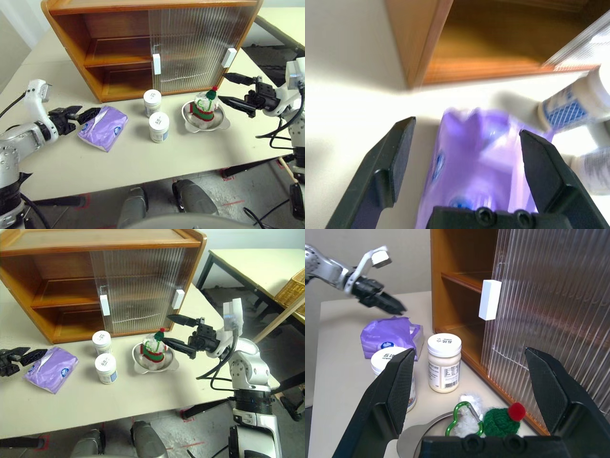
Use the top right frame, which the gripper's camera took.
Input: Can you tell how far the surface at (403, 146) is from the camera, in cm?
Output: 8.5cm from the camera.
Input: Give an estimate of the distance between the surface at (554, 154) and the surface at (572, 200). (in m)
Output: Close to 0.020m.
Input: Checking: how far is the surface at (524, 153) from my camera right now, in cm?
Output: 10.6cm, roughly.
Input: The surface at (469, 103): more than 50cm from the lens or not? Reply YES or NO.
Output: NO
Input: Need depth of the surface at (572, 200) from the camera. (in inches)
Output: I'd estimate 2.7in.
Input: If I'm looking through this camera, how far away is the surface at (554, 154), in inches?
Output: 3.3in from the camera.
